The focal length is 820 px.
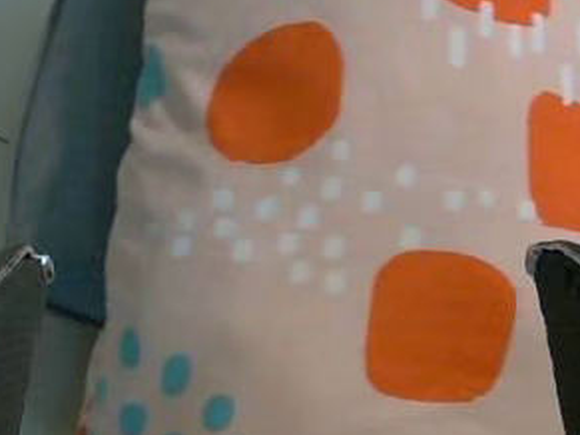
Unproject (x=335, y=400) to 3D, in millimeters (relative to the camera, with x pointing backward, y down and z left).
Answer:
(-292, 65, -16)

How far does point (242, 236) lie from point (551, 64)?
139 mm

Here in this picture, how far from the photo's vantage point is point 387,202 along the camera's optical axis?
11.90 inches

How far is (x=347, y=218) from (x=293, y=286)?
0.032 metres

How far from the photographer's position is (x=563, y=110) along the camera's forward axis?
0.324 metres

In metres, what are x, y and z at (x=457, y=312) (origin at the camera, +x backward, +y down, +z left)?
(-0.301, 0.034, -0.061)

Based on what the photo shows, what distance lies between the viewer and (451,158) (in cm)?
30.7

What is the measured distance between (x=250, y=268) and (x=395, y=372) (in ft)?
0.211

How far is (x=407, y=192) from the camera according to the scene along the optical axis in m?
0.303

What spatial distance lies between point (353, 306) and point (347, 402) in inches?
1.34

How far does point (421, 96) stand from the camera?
30.9 centimetres

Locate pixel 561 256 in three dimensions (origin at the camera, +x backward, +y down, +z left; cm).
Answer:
(-10.9, 0.5, -3.6)

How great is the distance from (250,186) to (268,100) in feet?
0.111

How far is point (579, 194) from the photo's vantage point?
0.319 metres

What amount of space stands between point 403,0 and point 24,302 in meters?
0.245

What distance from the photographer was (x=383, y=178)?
30.3cm

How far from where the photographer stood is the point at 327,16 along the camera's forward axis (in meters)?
0.311

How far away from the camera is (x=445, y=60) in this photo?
312 millimetres
